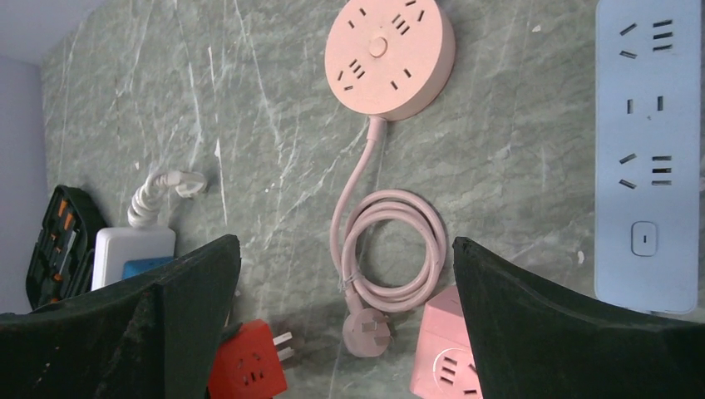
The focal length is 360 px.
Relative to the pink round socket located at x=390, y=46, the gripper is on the left.
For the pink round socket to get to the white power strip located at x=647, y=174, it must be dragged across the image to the right.
